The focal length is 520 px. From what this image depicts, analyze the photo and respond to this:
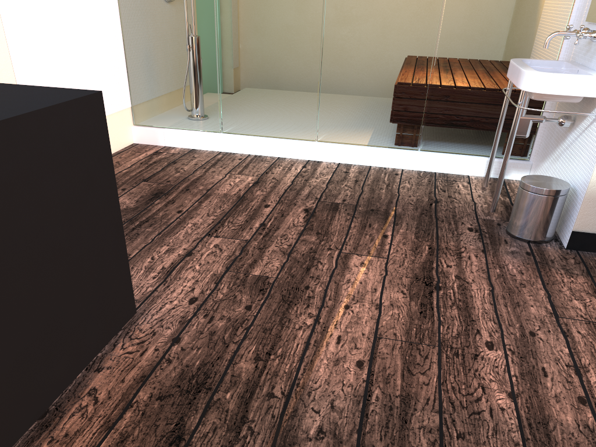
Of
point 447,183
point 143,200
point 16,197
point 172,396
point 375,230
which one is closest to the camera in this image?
point 16,197

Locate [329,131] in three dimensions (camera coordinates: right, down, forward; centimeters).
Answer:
(21, -76, 346)

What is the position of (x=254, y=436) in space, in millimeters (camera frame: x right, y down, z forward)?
(-116, 510, 1364)

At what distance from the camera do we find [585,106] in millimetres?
2463

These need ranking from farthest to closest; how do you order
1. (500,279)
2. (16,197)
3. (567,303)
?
(500,279) → (567,303) → (16,197)

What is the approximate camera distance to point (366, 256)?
228 cm

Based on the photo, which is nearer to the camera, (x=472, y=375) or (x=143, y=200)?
(x=472, y=375)

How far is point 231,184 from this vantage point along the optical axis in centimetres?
307

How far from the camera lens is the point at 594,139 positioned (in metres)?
2.27

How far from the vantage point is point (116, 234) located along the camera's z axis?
1.62 m

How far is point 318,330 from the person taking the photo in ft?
5.85

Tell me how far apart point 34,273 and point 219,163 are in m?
2.25

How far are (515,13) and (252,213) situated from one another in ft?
6.17

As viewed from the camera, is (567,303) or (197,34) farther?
(197,34)

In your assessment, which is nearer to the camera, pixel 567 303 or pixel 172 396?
pixel 172 396

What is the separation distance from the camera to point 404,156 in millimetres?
3403

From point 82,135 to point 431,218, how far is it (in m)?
1.84

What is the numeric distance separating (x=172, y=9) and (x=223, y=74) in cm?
51

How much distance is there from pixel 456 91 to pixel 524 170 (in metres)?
0.68

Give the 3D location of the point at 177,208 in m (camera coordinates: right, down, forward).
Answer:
(-0.63, -0.19, 2.71)

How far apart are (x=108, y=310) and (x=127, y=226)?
92 centimetres

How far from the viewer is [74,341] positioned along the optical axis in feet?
4.89

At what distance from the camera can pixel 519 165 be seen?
3.27 meters
